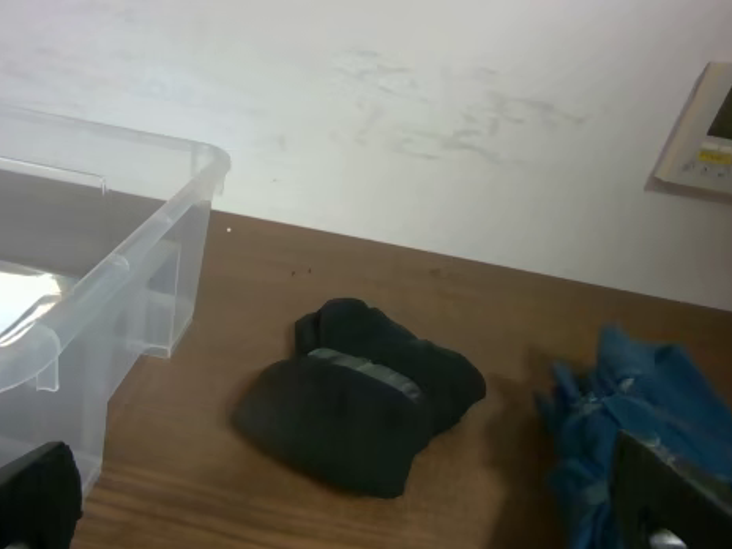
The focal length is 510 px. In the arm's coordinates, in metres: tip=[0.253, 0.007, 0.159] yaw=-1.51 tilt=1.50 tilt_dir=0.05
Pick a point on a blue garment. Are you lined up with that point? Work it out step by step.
Blue garment: at (658, 426)
Where the gripper would land if lowered straight down: below the picture
Error right in the picture ≈ 0.220 m
Error up in the picture ≈ 0.157 m
Picture right, in the arm's axes = (cos(yaw), sin(yaw)) = (cos(-1.51), sin(-1.51)) = (0.061, -0.998)
Picture up, in the arm's axes = (-sin(yaw), cos(yaw)) = (0.998, 0.061)
Move = error right · picture right + error up · picture up = 0.220 · (0.061, -0.998) + 0.157 · (0.998, 0.061) = (0.170, -0.210) m
New position = tip + move = (0.253, 0.007) + (0.170, -0.210) = (0.423, -0.203) m
Length of the move = √(0.170² + (-0.210)²) = 0.270 m
Lined up (within 0.02 m)? 0.270 ≥ 0.02, so no
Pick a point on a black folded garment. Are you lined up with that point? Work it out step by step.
Black folded garment: at (358, 396)
Where the gripper would land if lowered straight down: below the picture
Error right in the picture ≈ 0.043 m
Error up in the picture ≈ 0.171 m
Picture right, in the arm's axes = (cos(yaw), sin(yaw)) = (cos(-1.51), sin(-1.51)) = (0.061, -0.998)
Picture up, in the arm's axes = (-sin(yaw), cos(yaw)) = (0.998, 0.061)
Move = error right · picture right + error up · picture up = 0.043 · (0.061, -0.998) + 0.171 · (0.998, 0.061) = (0.173, -0.032) m
New position = tip + move = (0.253, 0.007) + (0.173, -0.032) = (0.426, -0.025) m
Length of the move = √(0.173² + (-0.032)²) = 0.176 m
Lined up (within 0.02 m)? 0.176 ≥ 0.02, so no
